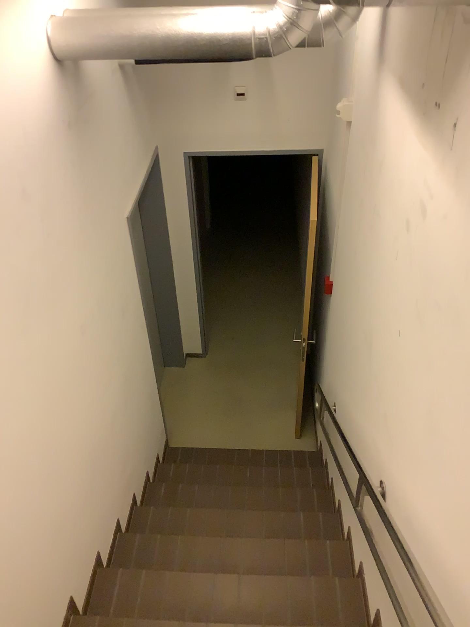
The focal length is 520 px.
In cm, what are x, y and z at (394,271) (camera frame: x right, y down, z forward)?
(54, -12, 174)

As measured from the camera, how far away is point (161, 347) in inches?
185

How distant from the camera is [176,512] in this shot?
301 centimetres

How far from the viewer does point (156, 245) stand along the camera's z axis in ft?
13.8

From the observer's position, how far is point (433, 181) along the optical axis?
4.41 ft

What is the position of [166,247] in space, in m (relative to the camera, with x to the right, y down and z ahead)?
(-0.55, -0.48, 4.22)

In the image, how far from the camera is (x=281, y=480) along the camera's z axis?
3443 mm

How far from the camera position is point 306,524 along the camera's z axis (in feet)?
9.27

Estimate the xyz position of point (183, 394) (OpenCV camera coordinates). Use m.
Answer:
(-0.45, 0.78, 4.65)

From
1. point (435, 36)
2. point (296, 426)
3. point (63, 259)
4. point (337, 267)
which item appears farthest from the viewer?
point (296, 426)

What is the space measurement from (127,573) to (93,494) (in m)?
0.41

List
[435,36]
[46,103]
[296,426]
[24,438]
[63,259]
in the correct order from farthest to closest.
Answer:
[296,426], [63,259], [46,103], [24,438], [435,36]

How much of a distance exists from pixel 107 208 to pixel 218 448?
7.31ft

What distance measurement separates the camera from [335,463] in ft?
9.67

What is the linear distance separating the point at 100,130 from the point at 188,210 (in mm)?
1661

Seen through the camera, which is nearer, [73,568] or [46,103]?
[46,103]

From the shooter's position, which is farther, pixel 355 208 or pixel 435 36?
pixel 355 208

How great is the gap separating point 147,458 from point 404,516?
2.23 metres

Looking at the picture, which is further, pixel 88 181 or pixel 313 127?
pixel 313 127

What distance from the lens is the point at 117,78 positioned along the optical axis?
8.85 ft

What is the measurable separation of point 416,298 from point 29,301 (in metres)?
1.19

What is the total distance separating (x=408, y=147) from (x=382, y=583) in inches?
58.3

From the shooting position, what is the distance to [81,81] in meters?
2.16
